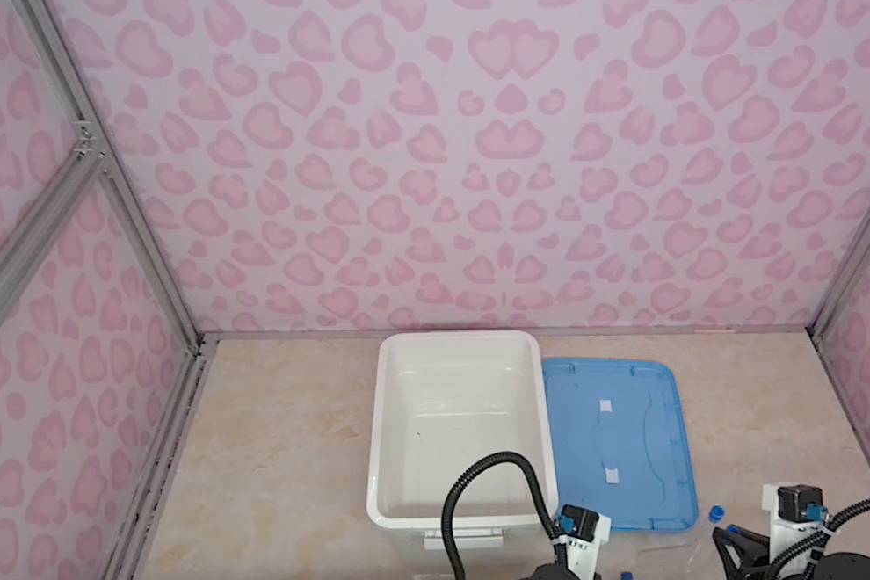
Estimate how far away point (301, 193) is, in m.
1.041
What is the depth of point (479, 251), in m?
1.129
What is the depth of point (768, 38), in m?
0.874
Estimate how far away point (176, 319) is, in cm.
120.2
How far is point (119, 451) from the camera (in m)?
1.047
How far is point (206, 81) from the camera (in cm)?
90.9
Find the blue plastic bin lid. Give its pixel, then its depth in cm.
(619, 451), 106.3 cm
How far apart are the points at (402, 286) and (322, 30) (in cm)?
43.9
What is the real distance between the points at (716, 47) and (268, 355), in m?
0.872
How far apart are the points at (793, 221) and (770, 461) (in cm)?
39.9
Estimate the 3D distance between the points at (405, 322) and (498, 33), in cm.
53.9
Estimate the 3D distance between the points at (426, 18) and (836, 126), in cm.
61.2
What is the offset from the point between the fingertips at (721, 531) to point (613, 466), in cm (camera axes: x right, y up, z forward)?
-5.5, 3.7, 30.4
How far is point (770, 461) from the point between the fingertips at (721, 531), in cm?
37.4
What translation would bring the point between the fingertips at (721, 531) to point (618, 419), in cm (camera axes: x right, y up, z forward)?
-3.6, 10.9, 35.6
